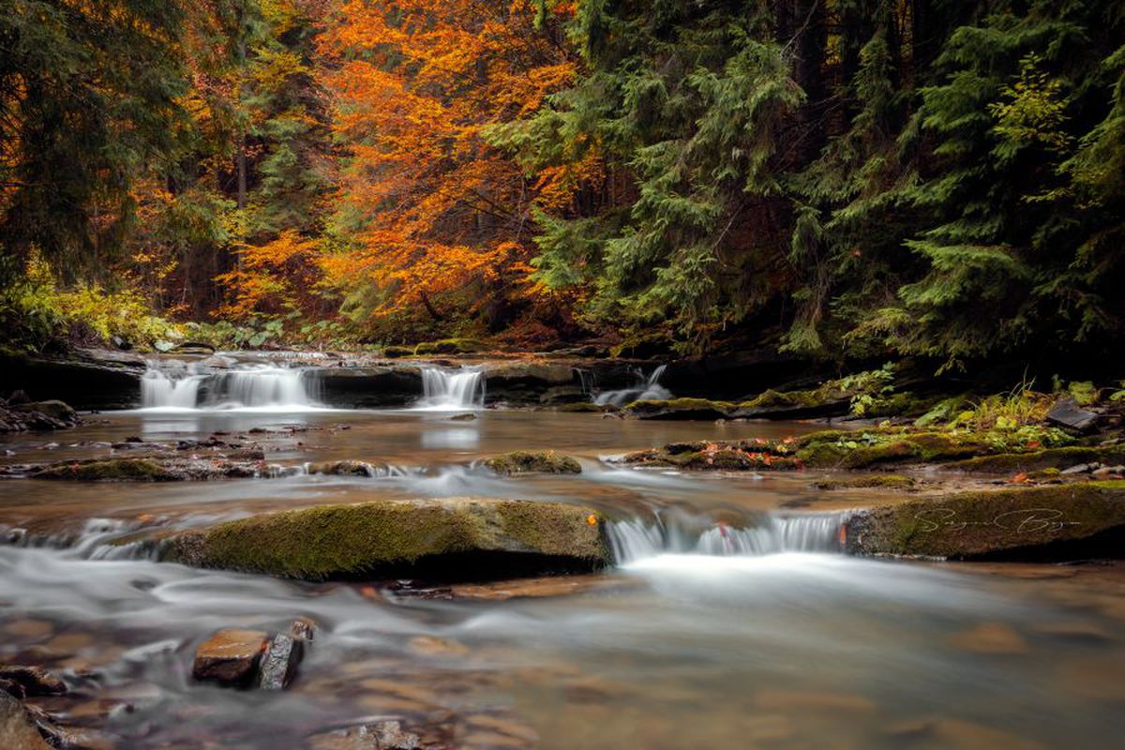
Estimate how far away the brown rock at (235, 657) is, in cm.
295.1
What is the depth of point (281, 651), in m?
2.99
